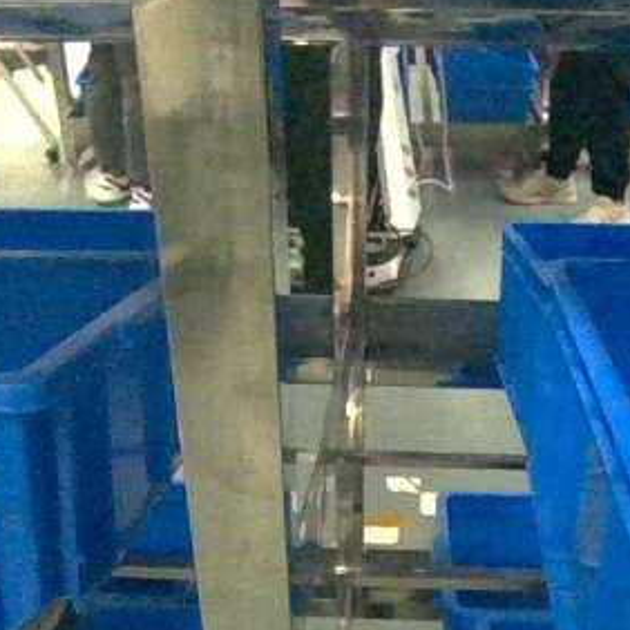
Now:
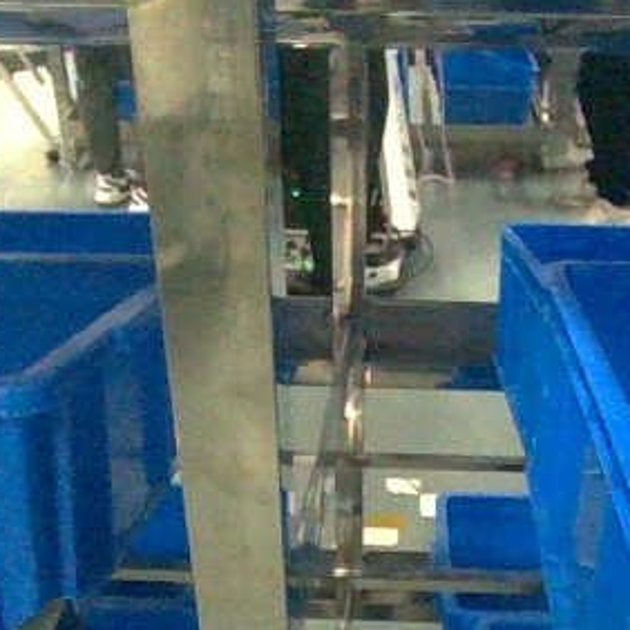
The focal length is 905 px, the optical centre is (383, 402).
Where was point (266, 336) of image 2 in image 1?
[270, 333]
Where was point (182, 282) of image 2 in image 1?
[185, 280]
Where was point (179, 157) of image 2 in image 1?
[182, 155]
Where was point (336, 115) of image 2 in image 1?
[337, 112]
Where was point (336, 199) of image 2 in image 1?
[337, 198]
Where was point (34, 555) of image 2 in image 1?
[36, 552]
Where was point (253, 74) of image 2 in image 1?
[257, 73]
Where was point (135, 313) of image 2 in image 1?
[136, 310]
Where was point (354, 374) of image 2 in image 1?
[354, 372]
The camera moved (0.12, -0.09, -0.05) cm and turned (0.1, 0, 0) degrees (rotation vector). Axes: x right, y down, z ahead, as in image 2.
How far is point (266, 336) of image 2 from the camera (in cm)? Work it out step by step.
Match in image 1: (270, 333)
Lens distortion: small
With the camera's turn undone = (270, 333) rotated by (-0.1, 0, 0) degrees = (270, 335)
Shift in x = 270 - 266 = 4 px, too small to triangulate
Depth by eye ~ 31.4 cm
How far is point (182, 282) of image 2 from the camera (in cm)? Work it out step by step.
Match in image 1: (185, 280)
Lens distortion: small
With the camera's turn undone = (185, 280) rotated by (-0.1, 0, 0) degrees = (185, 282)
Shift in x = 185 - 182 = 3 px, too small to triangulate
Depth by eye ~ 30.4 cm
